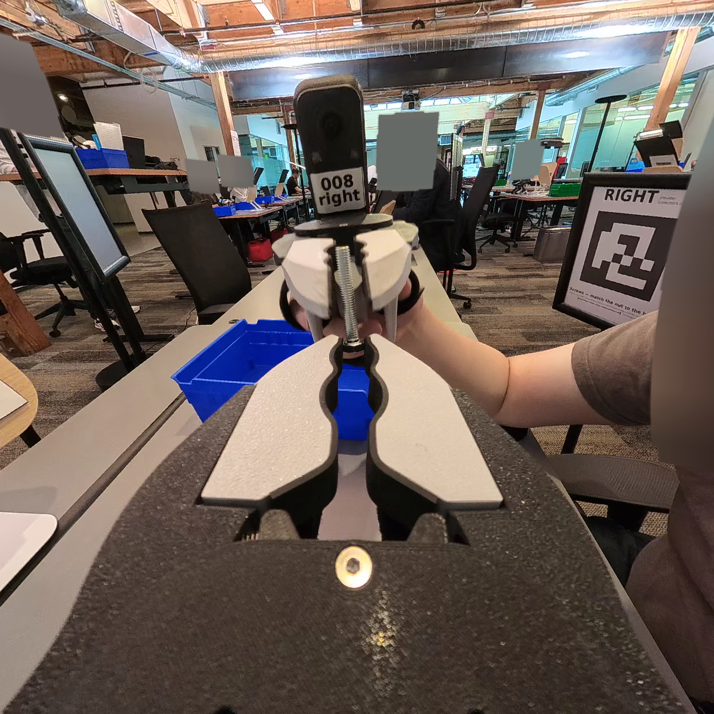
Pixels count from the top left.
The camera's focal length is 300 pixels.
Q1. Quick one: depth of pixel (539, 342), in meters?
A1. Close to 2.116 meters.

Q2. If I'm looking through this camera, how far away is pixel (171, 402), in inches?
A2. Maybe 21.2 inches.

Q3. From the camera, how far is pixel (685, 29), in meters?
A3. Estimated at 4.206 meters.

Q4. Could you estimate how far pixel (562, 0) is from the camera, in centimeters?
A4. The camera is 406.2 centimeters from pixel (562, 0).

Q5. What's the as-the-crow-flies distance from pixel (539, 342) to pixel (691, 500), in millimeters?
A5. About 2096 millimeters, straight-line.

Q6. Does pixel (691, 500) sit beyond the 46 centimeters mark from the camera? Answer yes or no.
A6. no

